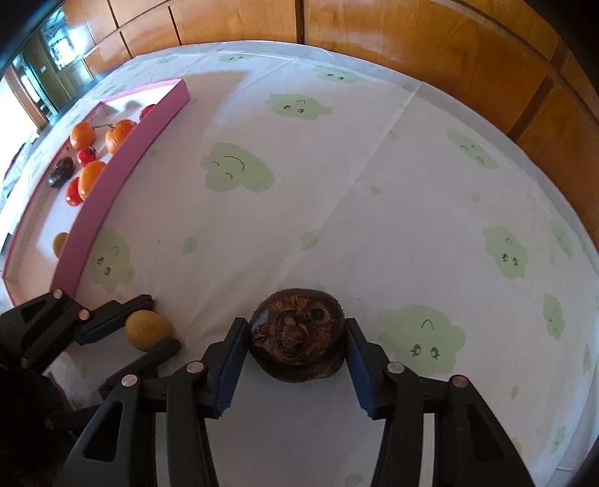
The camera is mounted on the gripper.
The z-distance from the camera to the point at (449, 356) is 11.4 centimeters.
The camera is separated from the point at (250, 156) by 16.6 centimeters.
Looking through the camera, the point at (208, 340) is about 12.1 centimeters away.
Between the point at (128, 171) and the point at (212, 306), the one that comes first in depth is the point at (212, 306).
